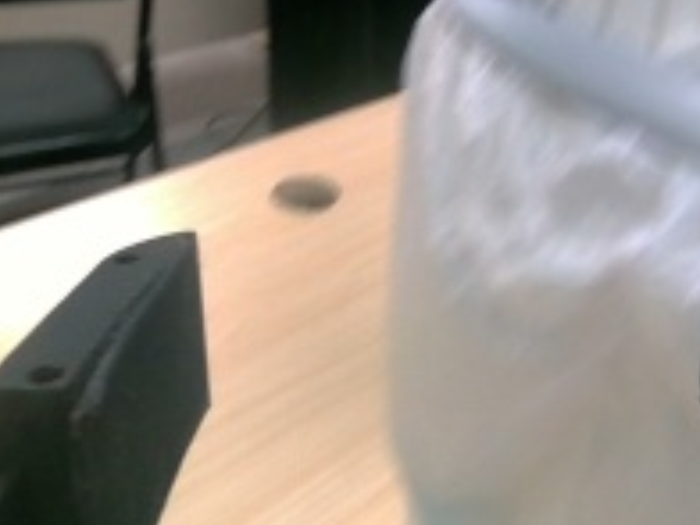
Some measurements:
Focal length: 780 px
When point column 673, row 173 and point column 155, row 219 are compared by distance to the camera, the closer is point column 673, row 173.
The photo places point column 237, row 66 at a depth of 210.5 cm.
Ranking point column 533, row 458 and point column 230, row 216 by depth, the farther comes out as point column 230, row 216.
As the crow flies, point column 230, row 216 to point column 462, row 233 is 40.2 cm.
